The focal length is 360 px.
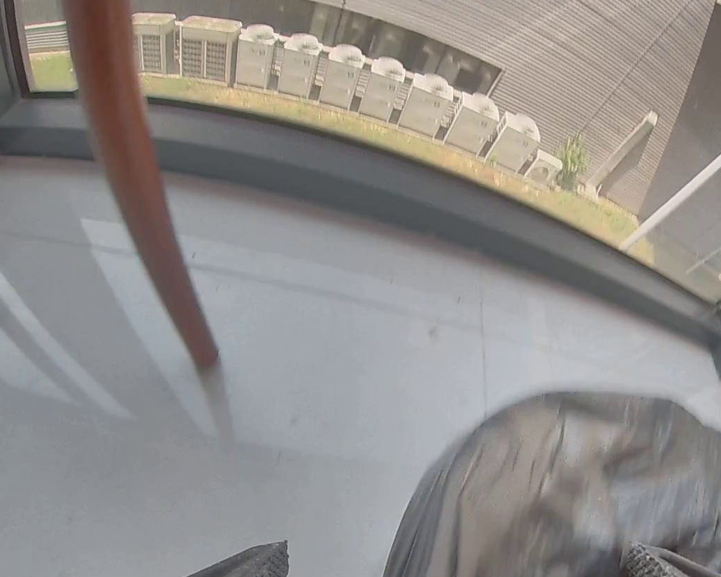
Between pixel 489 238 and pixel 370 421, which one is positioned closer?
pixel 370 421

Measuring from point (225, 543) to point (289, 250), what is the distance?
32.4 centimetres

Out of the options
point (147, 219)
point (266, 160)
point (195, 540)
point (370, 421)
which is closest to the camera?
point (147, 219)

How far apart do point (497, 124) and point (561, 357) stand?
34.3cm

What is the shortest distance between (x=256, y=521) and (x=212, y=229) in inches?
13.09

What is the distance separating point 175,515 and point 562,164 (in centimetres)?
63.6

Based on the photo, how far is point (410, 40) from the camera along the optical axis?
419mm

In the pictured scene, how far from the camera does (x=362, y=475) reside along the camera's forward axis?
317mm

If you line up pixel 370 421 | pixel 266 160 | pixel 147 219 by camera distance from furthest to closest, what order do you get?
pixel 266 160
pixel 370 421
pixel 147 219

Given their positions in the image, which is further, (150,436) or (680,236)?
(680,236)

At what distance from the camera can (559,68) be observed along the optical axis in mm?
392

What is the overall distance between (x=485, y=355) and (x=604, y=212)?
0.343 metres

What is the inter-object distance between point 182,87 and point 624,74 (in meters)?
0.578

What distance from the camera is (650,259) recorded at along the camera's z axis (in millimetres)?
566

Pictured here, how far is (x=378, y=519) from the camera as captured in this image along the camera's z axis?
0.963ft

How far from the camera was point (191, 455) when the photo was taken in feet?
0.979

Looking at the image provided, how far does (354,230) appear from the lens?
502 mm

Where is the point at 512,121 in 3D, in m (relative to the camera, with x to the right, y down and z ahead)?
(0.195, -0.238, 0.463)

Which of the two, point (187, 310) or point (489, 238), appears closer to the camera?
point (187, 310)

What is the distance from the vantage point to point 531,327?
1.567 feet

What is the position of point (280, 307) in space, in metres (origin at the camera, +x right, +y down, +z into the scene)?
(-0.089, 0.019, 0.408)

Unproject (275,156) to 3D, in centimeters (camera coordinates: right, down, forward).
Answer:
(-11.3, -17.3, 48.5)

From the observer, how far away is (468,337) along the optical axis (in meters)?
0.440
